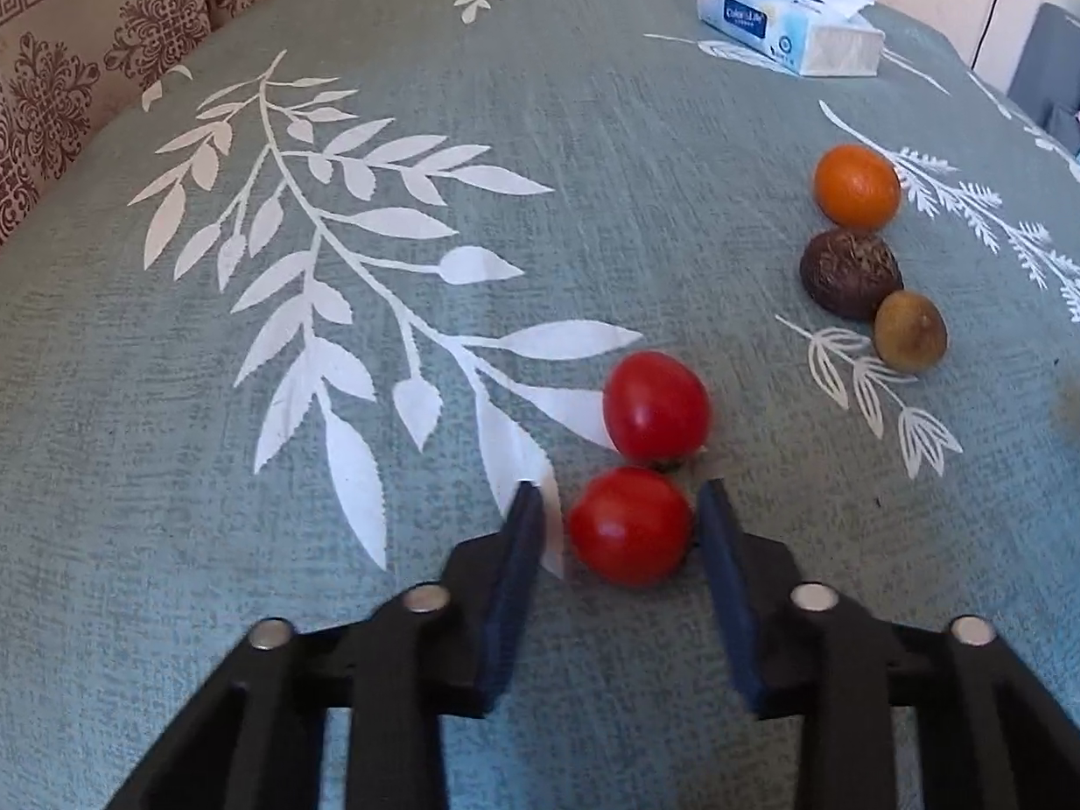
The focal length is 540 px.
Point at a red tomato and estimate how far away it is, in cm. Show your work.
Position in the image: (633, 524)
Edge pixels: (584, 490), (680, 562)
Apparent span = √((680 - 584)² + (562 - 490)²) = 120 px
Actual span ≈ 2.6 cm
Distance = focal length · actual span / apparent span = 540 · 2.6 / 120 = 11.7 cm
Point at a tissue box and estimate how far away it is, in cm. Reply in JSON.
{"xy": [745, 3], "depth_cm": 32.4}
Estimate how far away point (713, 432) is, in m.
0.15
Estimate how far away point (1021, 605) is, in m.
0.12
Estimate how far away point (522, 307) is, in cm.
16.9
